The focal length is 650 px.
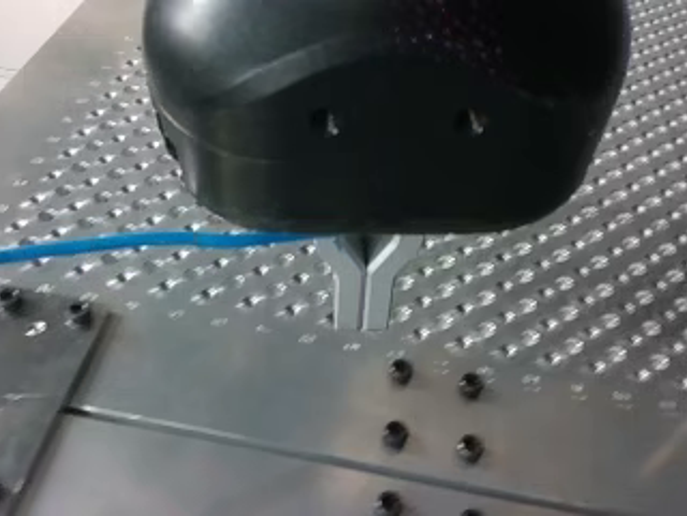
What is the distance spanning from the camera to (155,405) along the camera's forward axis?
25.6 cm

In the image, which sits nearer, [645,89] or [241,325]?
[241,325]

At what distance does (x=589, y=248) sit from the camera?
1.175 feet

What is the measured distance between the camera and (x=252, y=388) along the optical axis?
0.268m

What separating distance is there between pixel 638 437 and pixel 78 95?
13.95 inches

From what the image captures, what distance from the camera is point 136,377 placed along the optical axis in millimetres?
264

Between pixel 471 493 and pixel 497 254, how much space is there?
0.136 m

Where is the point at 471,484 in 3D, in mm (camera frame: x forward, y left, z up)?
(252, -49, -87)

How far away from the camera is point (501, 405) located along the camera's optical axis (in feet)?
0.918

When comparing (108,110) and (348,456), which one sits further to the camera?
(108,110)

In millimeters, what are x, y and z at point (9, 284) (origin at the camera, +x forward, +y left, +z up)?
(288, 150, -12)

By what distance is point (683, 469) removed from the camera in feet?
0.885

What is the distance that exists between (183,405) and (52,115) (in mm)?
216

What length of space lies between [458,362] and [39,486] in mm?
176

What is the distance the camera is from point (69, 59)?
0.423 m

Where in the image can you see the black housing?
(387, 106)

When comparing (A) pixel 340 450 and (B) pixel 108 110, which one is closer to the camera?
(A) pixel 340 450

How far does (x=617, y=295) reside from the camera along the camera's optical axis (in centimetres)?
33.5
